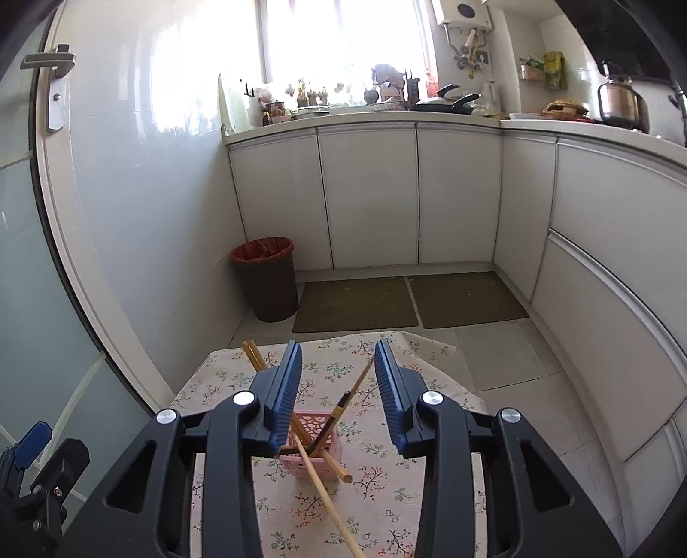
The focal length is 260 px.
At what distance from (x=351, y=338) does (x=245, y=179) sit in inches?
34.33

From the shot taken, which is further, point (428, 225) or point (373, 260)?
point (373, 260)

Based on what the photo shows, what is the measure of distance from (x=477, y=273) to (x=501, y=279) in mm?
137

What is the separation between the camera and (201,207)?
825 millimetres

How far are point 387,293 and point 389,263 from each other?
14.9 cm

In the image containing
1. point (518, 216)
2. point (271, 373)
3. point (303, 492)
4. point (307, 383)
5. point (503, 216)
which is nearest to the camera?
point (271, 373)

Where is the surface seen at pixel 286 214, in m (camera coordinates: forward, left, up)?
(1.128, 0.232, 0.305)

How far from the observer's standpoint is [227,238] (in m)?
1.020

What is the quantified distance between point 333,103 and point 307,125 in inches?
25.71

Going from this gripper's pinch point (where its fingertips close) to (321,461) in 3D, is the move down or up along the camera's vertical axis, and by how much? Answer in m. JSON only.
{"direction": "down", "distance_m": 0.172}

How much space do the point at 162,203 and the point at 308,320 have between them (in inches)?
27.91

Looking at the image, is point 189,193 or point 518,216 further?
point 518,216

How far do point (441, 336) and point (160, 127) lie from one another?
1.176m

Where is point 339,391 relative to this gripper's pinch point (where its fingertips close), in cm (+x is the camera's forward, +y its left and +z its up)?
(32.6, 0.0, -16.0)

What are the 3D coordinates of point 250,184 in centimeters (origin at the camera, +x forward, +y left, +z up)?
(106.1, 38.6, 43.5)

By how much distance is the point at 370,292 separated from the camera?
120.3 centimetres

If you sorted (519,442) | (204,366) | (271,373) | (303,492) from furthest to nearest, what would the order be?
(204,366)
(303,492)
(271,373)
(519,442)

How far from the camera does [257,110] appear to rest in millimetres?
1240

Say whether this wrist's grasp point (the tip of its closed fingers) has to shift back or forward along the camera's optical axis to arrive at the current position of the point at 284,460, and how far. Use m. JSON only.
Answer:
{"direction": "forward", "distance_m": 0.136}

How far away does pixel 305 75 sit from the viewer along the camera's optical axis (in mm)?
1283

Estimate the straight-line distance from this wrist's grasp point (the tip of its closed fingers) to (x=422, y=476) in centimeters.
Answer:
32.0

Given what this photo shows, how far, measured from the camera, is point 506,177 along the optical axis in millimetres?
910

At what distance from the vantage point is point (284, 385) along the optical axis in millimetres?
85

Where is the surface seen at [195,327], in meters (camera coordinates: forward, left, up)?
(0.775, 0.475, -0.143)

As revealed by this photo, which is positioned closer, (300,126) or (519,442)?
(519,442)

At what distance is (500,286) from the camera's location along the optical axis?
1106mm

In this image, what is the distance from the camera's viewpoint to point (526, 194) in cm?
78.9
